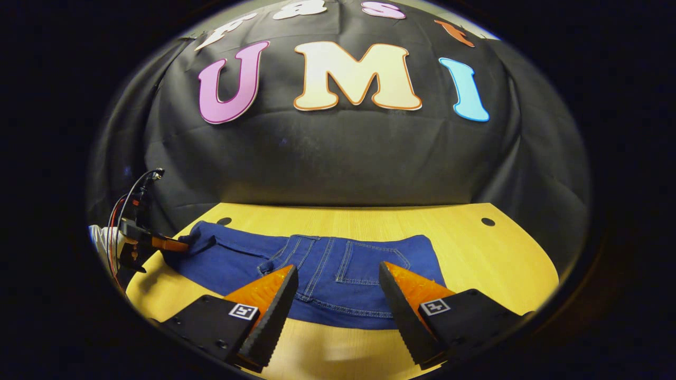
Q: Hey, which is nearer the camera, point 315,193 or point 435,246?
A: Point 435,246.
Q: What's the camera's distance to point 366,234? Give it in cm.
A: Around 41.1 cm.
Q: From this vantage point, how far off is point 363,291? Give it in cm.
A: Around 22.0 cm.
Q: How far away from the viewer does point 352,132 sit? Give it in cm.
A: Around 42.5 cm.
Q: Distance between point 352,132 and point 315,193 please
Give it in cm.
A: Around 23.8 cm.
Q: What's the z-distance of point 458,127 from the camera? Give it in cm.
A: Around 39.0 cm.
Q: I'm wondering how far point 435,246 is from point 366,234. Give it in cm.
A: Around 17.7 cm.
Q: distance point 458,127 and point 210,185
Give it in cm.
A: Around 90.4 cm.
